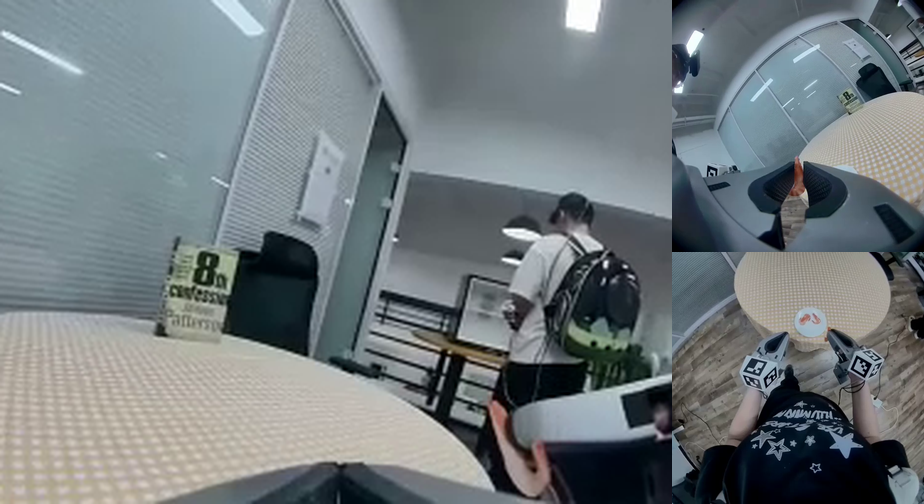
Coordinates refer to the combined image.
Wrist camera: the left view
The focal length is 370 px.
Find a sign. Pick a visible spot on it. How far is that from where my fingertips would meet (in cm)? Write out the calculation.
Where the fingertips would meet: at (347, 455), depth ~ 11.0 cm
Sign: at (197, 291), depth ~ 89.7 cm
Ahead = object depth - fingertip depth = 89.7 - 11.0 = 78.7 cm
Right of the fingertips ~ -31.6 cm
Down from the fingertips ~ -3.6 cm
Total distance = sqrt(ahead**2 + right**2 + down**2) = sqrt(78.7**2 + (-31.6)**2 + (-3.6)**2) = 84.9 cm
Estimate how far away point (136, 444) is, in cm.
39.1
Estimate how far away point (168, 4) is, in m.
0.90
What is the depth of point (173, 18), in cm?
93.4
